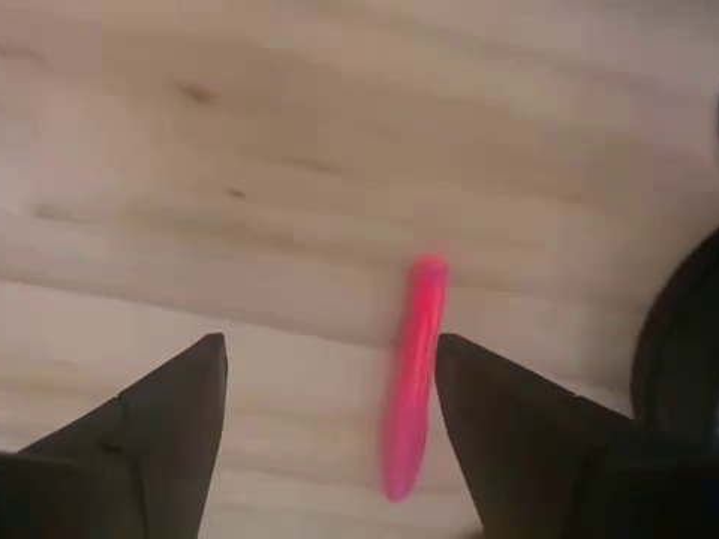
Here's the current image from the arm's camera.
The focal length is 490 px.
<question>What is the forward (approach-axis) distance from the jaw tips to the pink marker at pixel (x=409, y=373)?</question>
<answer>1.7 inches ahead.</answer>
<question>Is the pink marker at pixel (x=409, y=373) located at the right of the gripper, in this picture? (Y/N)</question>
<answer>Y</answer>
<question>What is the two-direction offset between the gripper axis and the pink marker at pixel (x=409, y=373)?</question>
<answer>Move 1.2 inches to the right and 1.3 inches down.</answer>
